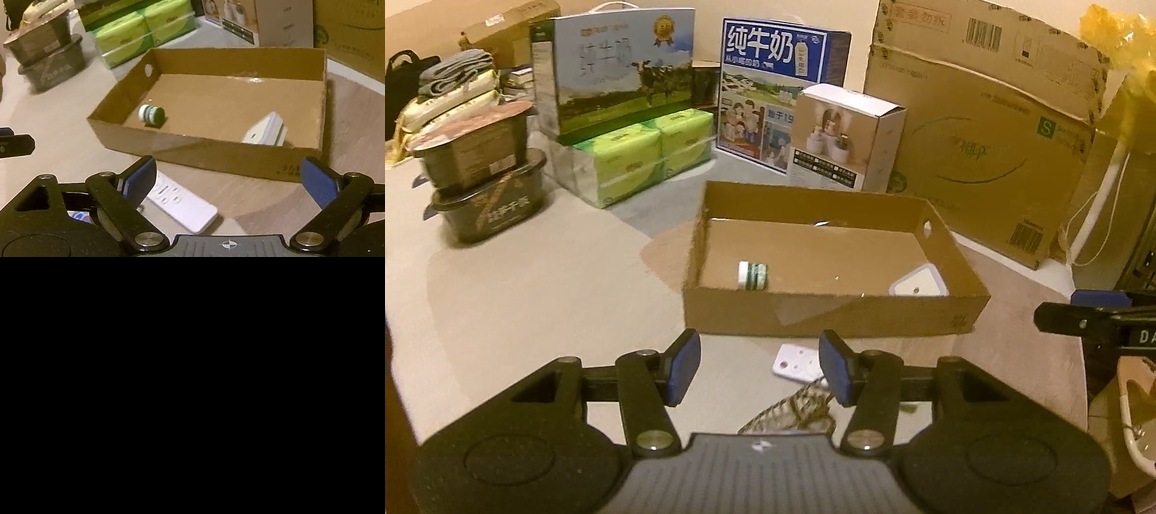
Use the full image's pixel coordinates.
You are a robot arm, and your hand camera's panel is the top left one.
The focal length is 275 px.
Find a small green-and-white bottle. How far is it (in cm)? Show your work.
Location: (152, 115)
Edge pixels: (137, 113), (166, 119)
Size in the image = √((166 - 137)² + (119 - 113)²) = 30 px
Actual size ≈ 4.9 cm
Distance from the camera = focal length · actual size / size in the image = 275 · 4.9 / 30 = 44.9 cm
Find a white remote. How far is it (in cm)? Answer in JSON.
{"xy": [180, 202], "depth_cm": 29.8}
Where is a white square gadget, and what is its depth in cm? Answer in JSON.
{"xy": [266, 132], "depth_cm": 31.4}
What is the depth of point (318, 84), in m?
0.45
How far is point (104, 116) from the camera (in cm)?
41.1
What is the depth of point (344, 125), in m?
0.37
